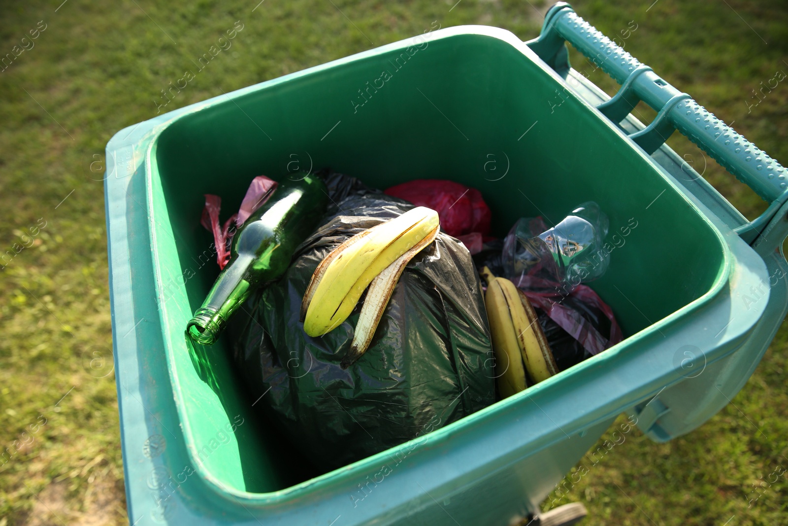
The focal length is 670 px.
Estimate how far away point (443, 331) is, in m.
0.71
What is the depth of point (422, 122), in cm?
98.7
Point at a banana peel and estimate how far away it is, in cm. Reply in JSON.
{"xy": [362, 273], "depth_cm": 68.2}
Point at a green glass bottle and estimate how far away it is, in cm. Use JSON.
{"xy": [260, 252], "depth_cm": 77.5}
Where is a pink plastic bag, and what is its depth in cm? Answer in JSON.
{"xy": [450, 207], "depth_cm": 96.5}
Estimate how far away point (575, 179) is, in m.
0.87
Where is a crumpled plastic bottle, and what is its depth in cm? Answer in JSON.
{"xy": [559, 249], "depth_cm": 84.3}
